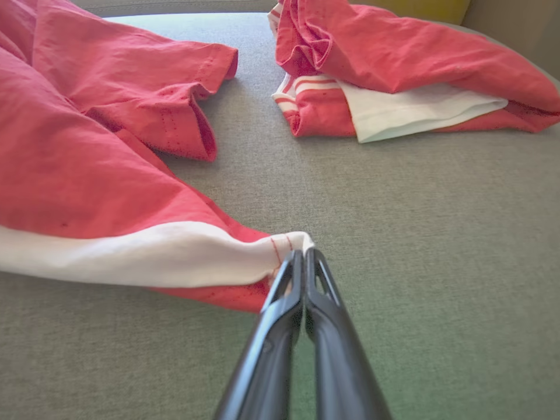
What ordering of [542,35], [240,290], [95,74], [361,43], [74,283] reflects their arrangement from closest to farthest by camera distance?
[240,290] → [74,283] → [95,74] → [361,43] → [542,35]

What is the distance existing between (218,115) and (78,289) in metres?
0.131

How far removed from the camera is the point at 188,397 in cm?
11.3

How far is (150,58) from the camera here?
0.202m

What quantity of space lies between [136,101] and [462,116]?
0.215 meters

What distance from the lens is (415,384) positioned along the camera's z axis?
11.7cm

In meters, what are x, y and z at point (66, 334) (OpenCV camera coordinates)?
(-0.091, 0.053, 0.122)

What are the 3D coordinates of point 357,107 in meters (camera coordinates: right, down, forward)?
(0.051, -0.067, 0.190)

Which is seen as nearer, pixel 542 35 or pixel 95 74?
pixel 95 74

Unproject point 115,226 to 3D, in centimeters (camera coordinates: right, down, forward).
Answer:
(-6.9, 0.7, 12.4)

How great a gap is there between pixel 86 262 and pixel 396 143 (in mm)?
186

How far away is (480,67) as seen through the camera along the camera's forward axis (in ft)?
0.648

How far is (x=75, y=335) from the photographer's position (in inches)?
4.80

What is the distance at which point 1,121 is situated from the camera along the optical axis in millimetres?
133

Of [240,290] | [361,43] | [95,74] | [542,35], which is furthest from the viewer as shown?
[542,35]

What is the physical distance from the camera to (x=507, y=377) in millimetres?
118

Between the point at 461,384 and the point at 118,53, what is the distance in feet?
0.891

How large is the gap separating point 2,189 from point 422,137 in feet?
0.766

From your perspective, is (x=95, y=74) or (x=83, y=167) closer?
(x=83, y=167)

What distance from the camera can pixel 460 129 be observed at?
0.205m

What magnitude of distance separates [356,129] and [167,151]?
11.5 centimetres

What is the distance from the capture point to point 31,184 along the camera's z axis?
128 millimetres

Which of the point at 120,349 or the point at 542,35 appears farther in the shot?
the point at 542,35
